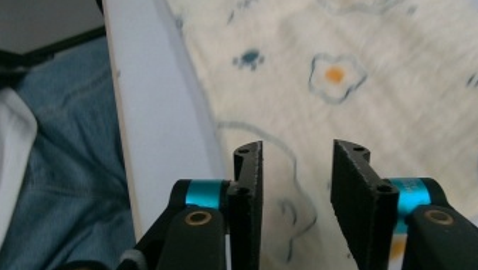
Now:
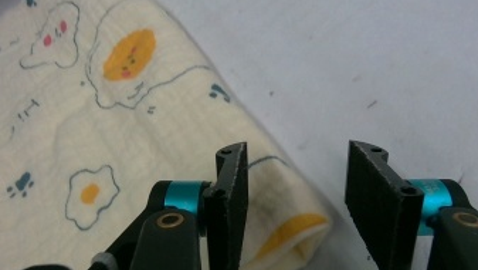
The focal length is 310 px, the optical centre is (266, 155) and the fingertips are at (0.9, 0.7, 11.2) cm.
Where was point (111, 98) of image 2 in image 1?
[344, 5]
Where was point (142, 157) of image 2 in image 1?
[391, 51]
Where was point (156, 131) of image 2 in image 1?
[418, 26]
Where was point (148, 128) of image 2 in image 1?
[404, 25]
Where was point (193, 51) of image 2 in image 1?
out of view
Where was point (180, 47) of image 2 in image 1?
out of view
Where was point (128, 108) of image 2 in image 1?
[371, 14]
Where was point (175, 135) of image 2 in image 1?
[442, 30]
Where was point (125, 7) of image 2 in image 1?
out of view
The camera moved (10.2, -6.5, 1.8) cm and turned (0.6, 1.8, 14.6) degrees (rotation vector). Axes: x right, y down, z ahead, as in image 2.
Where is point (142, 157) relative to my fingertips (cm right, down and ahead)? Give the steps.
In image 1: (391, 51)
Lens distortion: small
With the camera's turn undone = (391, 51) rotated by (-0.6, -1.8, -14.6) degrees = (350, 29)
Disparity in x = 350 - 142 = 208 px
Pixels from centre = 350 - 266 = 84 px
Depth = (focal length * move right - pixels from centre * move ahead) / disparity = (310 * 10.2 - 84 * 1.8) / 208 = (3162 - 151.2) / 208 = 3010.8 / 208 = 14.5 cm
Right of the camera = (x - centre x) * depth / focal length = (142 - 266) * 14.5 / 310 = -5.8 cm
Down from the camera = (y - centre y) * depth / focal length = (157 - 155) * 14.5 / 310 = 0.1 cm
Offset = (right, down, depth) - fingertips = (-5.8, 0.1, 14.5) - (0.9, 0.7, 11.2) = (-6.7, -0.6, 3.3) cm
Between the fingers? no
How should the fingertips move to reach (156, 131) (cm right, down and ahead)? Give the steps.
In image 1: (418, 26)
Lens distortion: small
With the camera's turn undone = (418, 26) rotated by (-0.6, -1.8, -14.6) degrees = (369, -1)
Disparity in x = 369 - 156 = 213 px
Pixels from centre = 369 - 266 = 103 px
Depth = (focal length * move right - pixels from centre * move ahead) / disparity = (310 * 10.2 - 103 * 1.8) / 213 = (3162 - 185.4) / 213 = 2976.6 / 213 = 14.0 cm
Right of the camera = (x - centre x) * depth / focal length = (156 - 266) * 14.0 / 310 = -5.0 cm
Down from the camera = (y - centre y) * depth / focal length = (131 - 155) * 14.0 / 310 = -1.1 cm
Offset = (right, down, depth) - fingertips = (-5.0, -1.1, 14.0) - (0.9, 0.7, 11.2) = (-5.9, -1.8, 2.8) cm
Between the fingers? no
